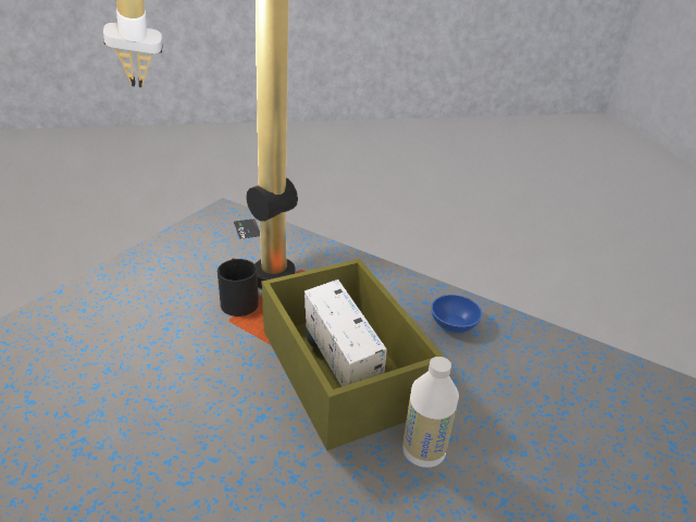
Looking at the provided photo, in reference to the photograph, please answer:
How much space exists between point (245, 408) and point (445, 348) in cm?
39.2

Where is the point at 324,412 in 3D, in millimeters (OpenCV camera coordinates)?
(-35, 226, 845)

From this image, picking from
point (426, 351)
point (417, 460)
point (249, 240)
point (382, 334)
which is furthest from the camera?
point (249, 240)

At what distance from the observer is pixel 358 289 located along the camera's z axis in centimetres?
111.8

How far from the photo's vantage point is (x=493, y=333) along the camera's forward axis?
44.35 inches

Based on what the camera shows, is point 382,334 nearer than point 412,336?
No

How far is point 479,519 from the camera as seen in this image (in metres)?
0.795

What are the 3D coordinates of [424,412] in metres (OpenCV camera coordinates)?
(0.108, 0.214, 0.799)

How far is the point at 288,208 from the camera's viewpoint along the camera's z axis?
3.689 ft

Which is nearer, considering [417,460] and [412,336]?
[417,460]

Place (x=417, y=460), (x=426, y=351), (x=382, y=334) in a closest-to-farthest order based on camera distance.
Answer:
(x=417, y=460)
(x=426, y=351)
(x=382, y=334)

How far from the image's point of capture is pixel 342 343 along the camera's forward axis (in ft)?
2.852

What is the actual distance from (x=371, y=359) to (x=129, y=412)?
15.91 inches

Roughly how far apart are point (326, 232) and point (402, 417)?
6.722 feet

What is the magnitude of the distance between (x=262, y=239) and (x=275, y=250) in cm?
3.5

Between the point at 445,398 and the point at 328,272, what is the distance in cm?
37.3

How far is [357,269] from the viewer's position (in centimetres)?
110.1

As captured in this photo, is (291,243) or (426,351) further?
(291,243)

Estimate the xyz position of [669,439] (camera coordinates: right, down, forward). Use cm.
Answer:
(52.6, 29.3, 92.8)

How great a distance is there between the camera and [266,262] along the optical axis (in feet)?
3.876

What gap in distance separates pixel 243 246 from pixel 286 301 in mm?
324

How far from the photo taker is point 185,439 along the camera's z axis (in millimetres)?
880

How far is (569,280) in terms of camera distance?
2672mm
